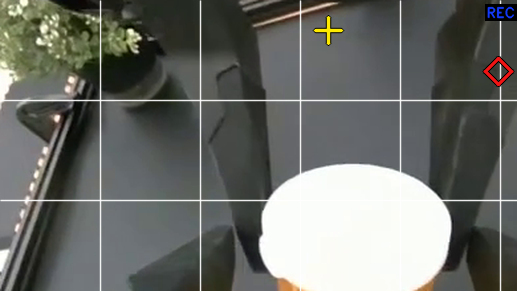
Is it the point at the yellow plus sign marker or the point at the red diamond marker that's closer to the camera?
the point at the red diamond marker
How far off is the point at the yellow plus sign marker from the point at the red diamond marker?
37.3cm
